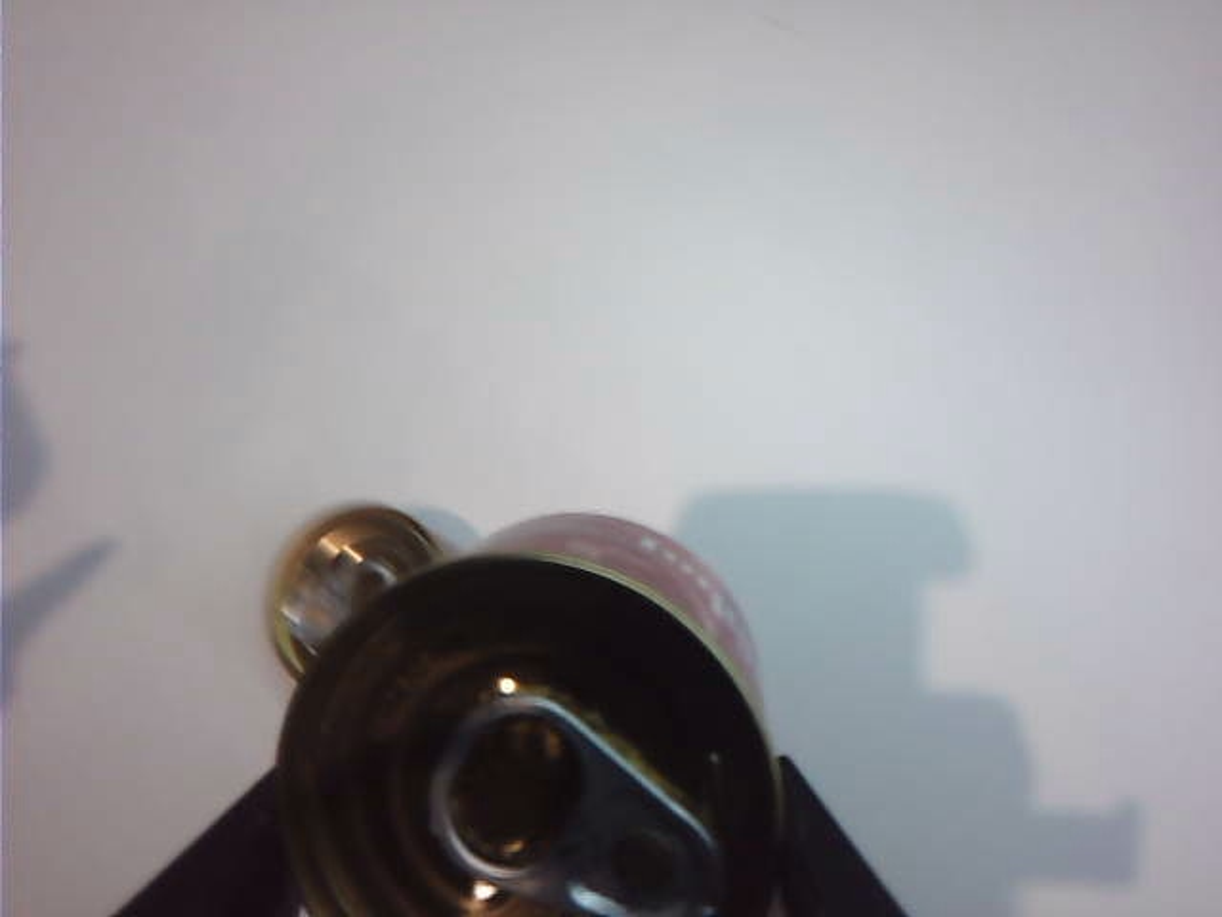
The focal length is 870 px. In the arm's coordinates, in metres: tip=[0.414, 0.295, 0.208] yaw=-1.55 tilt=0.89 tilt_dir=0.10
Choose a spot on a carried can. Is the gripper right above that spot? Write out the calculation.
Carried can: pixel (537, 765)
Spot straight below the gripper: (540, 793)
Error right in the image ~ 0.001 m
Error up in the image ~ 0.003 m
Image right, in the arm's axes = (cos(yaw), sin(yaw)) = (cos(-1.55), sin(-1.55)) = (0.021, -1.000)
Image up, in the arm's axes = (-sin(yaw), cos(yaw)) = (1.000, 0.021)
Move = error right * image right + error up * image up = 0.001 * (0.021, -1.000) + 0.003 * (1.000, 0.021) = (0.003, -0.001) m
New position = tip + move = (0.414, 0.295) + (0.003, -0.001) = (0.417, 0.294) m
Length of the move = sqrt(0.003**2 + (-0.001)**2) = 0.003 m
Lined up (within 0.02 m)? 0.003 < 0.02, so yes
